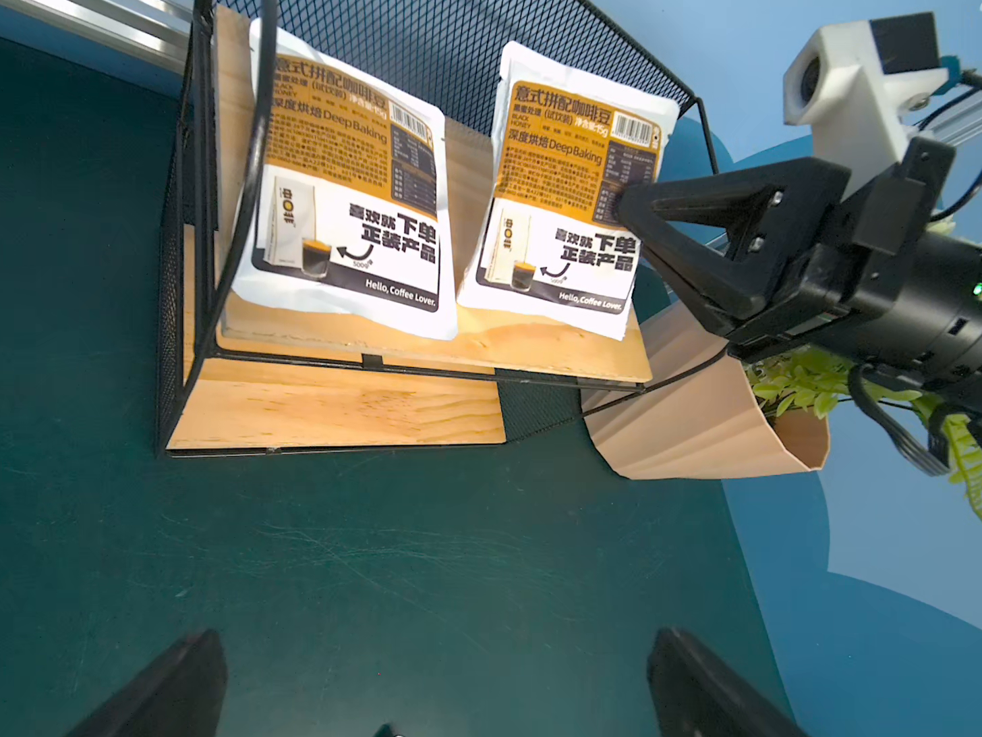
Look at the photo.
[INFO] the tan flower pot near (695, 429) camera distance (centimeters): 41
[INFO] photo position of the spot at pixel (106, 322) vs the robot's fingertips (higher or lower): higher
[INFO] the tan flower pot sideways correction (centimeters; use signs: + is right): 23
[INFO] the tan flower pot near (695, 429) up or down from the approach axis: down
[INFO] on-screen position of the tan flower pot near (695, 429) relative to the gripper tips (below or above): above
